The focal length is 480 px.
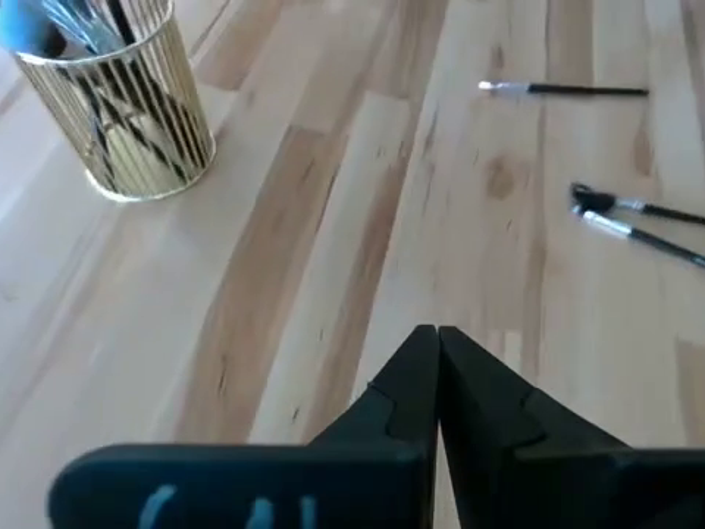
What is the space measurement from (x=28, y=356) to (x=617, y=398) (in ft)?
1.048

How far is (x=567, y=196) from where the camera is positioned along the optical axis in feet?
1.065

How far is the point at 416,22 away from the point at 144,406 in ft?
1.188

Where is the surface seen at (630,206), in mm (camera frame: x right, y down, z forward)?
(198, -41, 319)

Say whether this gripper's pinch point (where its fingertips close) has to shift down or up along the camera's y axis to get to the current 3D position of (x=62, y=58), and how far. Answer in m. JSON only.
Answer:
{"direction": "up", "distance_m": 0.114}

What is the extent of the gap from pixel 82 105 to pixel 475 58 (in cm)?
29.1

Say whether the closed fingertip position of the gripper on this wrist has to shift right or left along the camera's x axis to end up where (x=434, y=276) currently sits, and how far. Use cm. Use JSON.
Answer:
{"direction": "right", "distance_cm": 3.0}

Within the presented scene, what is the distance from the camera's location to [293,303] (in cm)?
28.0

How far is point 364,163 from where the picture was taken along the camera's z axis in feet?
1.088

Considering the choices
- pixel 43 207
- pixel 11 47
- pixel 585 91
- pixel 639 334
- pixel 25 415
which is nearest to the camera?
pixel 11 47

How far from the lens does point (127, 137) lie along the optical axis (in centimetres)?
27.3

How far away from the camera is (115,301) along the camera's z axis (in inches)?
10.94

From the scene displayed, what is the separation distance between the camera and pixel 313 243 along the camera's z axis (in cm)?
30.0

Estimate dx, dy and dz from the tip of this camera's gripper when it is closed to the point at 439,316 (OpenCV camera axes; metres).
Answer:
(0.031, 0.011, 0.170)

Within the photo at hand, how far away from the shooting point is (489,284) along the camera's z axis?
0.289 m

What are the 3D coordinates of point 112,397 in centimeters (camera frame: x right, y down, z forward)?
(-12.1, 6.8, 25.3)

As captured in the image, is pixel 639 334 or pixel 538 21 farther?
pixel 538 21

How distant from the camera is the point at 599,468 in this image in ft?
0.124

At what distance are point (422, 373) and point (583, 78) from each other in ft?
1.313

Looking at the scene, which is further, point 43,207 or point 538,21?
point 538,21

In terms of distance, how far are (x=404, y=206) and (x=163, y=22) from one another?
0.167m

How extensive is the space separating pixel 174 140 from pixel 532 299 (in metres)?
0.235

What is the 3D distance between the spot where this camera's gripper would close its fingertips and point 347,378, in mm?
159

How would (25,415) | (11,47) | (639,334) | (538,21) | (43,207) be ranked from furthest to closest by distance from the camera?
(538,21) > (43,207) > (639,334) > (25,415) > (11,47)

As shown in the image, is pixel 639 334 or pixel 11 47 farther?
pixel 639 334

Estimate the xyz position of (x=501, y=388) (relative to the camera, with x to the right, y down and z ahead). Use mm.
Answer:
(23, 19, 72)

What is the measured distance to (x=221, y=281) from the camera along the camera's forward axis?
0.938 ft
